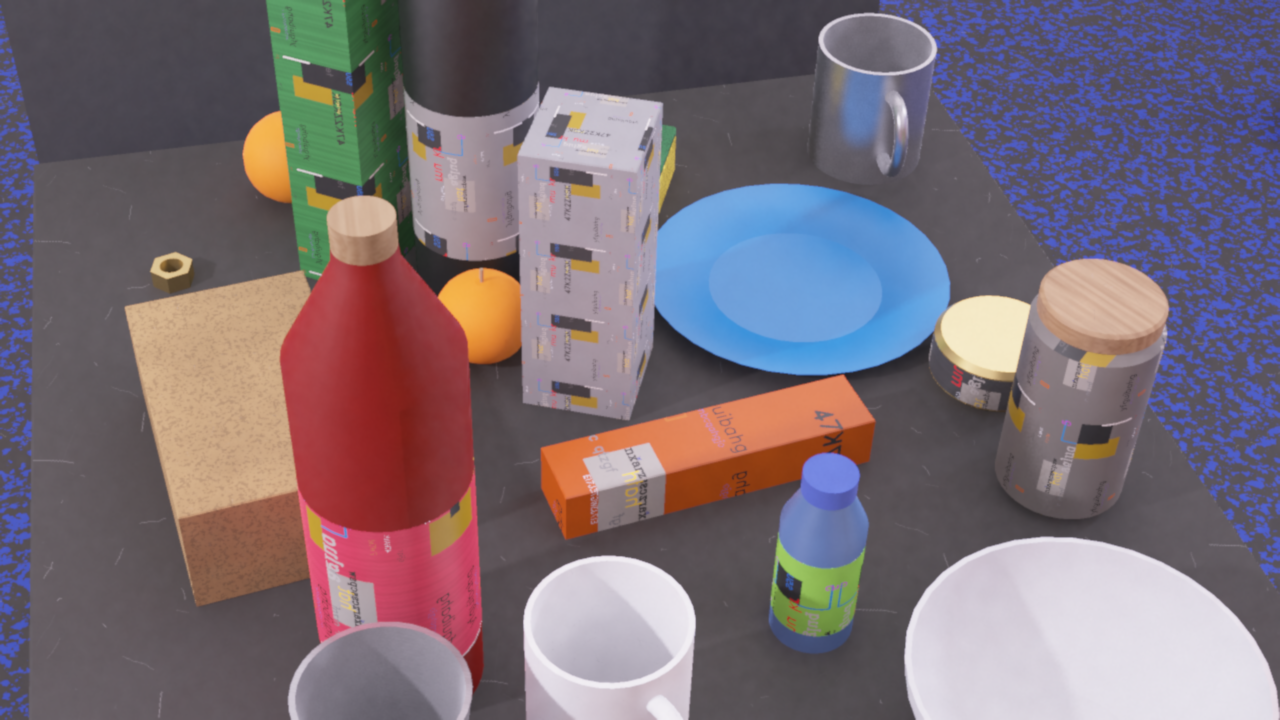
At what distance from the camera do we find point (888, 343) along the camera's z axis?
1.176 meters

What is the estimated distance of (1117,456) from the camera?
3.410 ft

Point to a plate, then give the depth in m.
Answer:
[798,279], 1.239 m

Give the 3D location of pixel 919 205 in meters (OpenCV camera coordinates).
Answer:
(0.210, -0.116, 1.317)

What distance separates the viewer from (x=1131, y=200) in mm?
2689

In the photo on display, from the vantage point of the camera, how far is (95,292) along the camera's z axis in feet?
3.981

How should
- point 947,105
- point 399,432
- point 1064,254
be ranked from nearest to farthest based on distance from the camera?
1. point 399,432
2. point 1064,254
3. point 947,105

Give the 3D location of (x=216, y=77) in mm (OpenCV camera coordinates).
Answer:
(-348, -232, 1441)

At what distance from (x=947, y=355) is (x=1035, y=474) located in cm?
11.8

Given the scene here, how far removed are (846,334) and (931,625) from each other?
0.296m

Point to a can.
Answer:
[979,350]

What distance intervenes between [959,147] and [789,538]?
53.4cm

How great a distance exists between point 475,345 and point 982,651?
37.9 cm

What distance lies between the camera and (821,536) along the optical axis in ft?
3.062

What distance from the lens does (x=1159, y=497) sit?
3.581 feet

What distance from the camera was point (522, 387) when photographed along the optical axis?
3.779ft

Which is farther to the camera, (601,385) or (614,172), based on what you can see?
(601,385)

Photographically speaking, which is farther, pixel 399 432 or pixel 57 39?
pixel 57 39

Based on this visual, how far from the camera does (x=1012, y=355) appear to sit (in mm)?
1136
